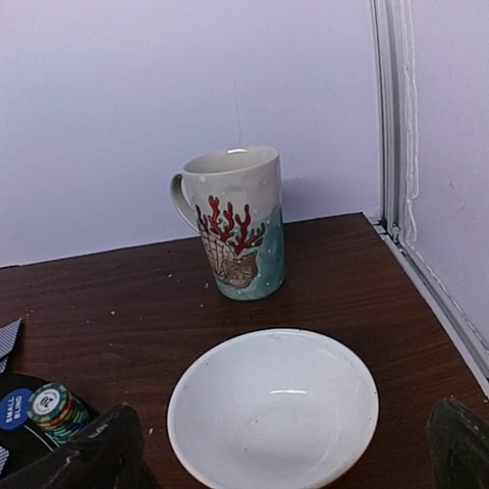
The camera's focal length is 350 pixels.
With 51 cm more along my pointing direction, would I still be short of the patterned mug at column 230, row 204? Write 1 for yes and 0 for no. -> 0
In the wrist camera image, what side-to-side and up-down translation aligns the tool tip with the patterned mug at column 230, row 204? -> 4.3 cm to the left; 0.1 cm up
